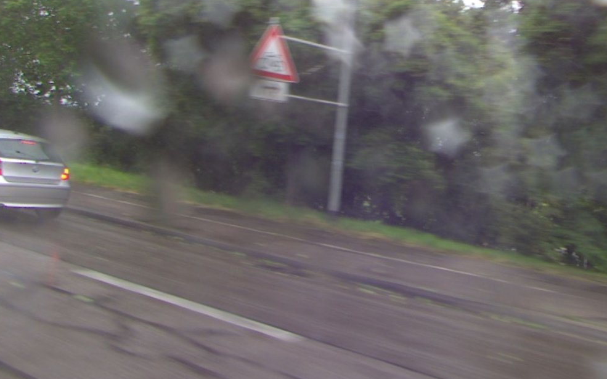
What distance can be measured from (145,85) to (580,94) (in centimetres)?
1505

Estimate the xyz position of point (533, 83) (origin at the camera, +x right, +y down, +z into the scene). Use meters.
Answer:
(4.17, -1.85, 10.62)

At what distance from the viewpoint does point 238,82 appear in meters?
14.9

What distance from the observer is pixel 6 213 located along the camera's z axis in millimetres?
9830

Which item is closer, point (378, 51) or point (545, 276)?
point (545, 276)

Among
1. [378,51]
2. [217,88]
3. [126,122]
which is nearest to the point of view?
[378,51]

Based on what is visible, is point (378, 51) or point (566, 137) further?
point (378, 51)

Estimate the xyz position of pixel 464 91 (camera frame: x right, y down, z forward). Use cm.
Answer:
(376, -220, 1384)

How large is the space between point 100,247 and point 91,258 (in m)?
0.95

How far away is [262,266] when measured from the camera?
31.0 ft

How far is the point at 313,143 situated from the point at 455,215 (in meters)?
8.05

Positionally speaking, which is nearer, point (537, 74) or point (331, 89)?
point (537, 74)

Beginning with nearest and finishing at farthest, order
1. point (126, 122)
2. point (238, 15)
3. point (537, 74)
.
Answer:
point (537, 74) → point (238, 15) → point (126, 122)

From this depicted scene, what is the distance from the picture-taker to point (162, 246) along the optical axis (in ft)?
32.7

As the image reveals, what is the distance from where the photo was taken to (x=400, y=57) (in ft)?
43.8

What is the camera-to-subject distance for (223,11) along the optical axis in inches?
523

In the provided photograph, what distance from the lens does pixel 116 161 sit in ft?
89.3

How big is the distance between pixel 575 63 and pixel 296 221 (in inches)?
255

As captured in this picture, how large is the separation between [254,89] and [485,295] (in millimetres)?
6144

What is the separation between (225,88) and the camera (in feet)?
49.7

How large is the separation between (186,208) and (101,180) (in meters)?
4.57

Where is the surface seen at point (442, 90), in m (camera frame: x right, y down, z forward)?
(3.07, -2.12, 13.15)

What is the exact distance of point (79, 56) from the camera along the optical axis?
76.4 feet
